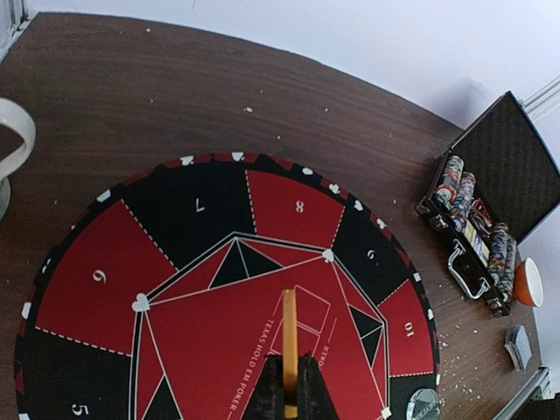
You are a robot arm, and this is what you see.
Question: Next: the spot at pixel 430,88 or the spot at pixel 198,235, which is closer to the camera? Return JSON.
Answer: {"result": "spot at pixel 198,235"}

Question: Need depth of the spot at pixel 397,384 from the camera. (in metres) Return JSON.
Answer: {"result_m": 0.300}

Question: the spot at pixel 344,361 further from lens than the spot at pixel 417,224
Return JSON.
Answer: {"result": false}

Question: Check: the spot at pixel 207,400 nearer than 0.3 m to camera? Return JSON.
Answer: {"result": true}

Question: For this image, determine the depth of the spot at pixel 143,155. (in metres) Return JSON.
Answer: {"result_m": 0.276}

